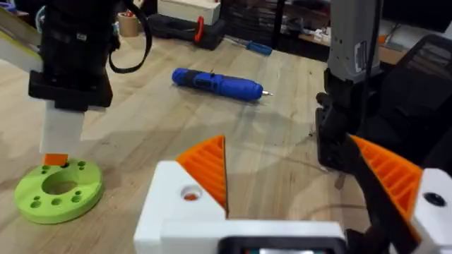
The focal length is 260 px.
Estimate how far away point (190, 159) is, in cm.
13.3
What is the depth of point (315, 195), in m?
0.375
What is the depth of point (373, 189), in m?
0.127
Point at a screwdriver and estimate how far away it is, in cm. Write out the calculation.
Position in the image: (219, 84)
Edge pixels: (172, 74), (267, 95)
Size in pixels = √((267 − 172)² + (95 − 74)²) = 97 px
Real size ≈ 22.9 cm
Distance = focal length × real size / size in pixels = 260 × 22.9 / 97 = 61.4 cm
